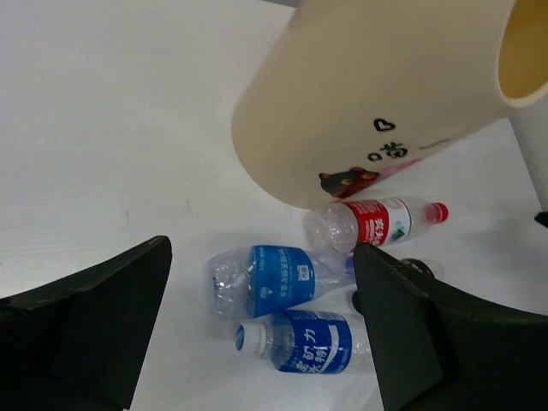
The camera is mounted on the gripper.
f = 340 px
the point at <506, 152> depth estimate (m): 0.693
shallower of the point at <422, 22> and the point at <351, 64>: point at <422, 22>
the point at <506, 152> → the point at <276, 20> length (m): 0.541
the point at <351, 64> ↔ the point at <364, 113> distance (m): 0.039
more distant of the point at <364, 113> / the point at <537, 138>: point at <537, 138>
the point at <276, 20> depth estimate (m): 0.511
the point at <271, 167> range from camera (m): 0.377
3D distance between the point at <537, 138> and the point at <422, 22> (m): 0.694
